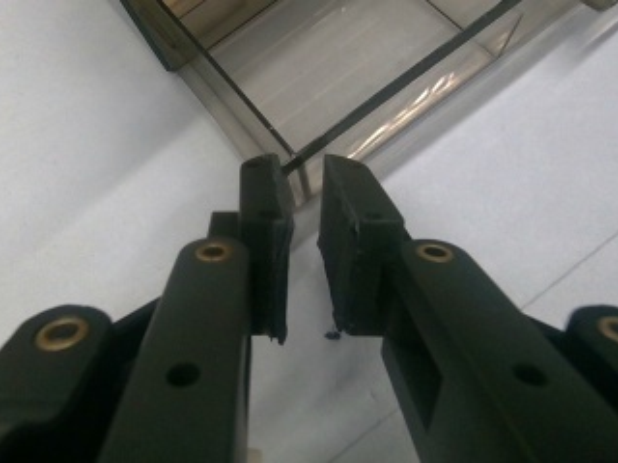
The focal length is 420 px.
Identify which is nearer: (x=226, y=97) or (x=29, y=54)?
(x=226, y=97)

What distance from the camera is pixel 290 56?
0.459ft

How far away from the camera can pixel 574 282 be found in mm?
109

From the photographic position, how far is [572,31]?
0.131 metres

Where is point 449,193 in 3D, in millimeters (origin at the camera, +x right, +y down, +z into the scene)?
(38, -10, 120)

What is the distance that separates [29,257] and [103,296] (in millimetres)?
31

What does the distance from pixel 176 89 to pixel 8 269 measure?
0.081 m

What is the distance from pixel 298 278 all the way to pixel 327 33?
0.275ft

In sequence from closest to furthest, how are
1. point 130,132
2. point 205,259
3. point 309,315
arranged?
point 205,259
point 309,315
point 130,132

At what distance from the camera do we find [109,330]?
0.204 feet

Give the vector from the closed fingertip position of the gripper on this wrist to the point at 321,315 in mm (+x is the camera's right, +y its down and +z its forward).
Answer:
(8, 27, 5)

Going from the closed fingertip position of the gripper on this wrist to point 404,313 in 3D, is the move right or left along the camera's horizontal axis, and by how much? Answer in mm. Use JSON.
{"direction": "right", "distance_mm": 22}

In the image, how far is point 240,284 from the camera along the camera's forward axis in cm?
7.0

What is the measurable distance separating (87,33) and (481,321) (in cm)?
16.9

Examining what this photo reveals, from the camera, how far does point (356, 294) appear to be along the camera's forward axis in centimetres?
8.6

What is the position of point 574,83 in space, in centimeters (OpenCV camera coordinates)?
(7.5, -4.2, 12.6)

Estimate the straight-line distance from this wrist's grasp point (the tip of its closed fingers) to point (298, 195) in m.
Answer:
0.008

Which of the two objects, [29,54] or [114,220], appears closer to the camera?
[114,220]

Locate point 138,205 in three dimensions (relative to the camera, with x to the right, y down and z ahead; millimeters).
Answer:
(-54, -8, 128)

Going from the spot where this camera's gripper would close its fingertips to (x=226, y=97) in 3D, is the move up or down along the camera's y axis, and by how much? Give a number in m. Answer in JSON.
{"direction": "up", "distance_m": 0.038}

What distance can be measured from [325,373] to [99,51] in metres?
0.140

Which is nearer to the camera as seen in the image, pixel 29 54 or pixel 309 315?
pixel 309 315

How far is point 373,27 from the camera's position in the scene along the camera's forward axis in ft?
0.459

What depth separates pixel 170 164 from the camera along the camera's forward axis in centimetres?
13.2

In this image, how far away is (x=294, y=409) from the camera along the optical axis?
0.106 m

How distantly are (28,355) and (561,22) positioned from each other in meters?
0.161

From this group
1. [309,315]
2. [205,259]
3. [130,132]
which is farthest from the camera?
[130,132]
